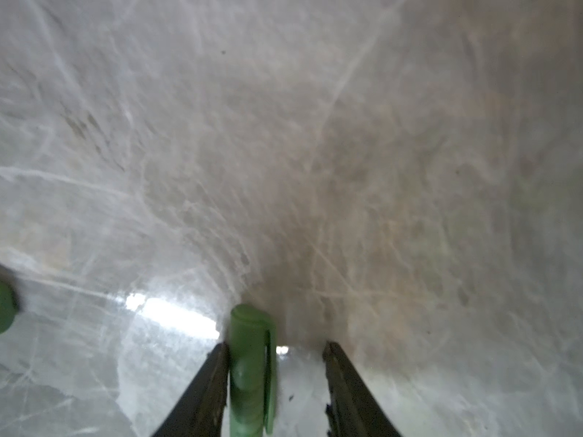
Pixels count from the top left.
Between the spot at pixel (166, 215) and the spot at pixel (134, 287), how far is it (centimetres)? 3.0 centimetres.
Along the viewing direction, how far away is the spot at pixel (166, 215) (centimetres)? 8.5 centimetres.
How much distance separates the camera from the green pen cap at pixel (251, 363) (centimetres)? 8.9 centimetres.
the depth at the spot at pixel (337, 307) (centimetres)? 9.5 centimetres.
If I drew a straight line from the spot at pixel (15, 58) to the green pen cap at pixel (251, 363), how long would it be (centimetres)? 12.4 centimetres.
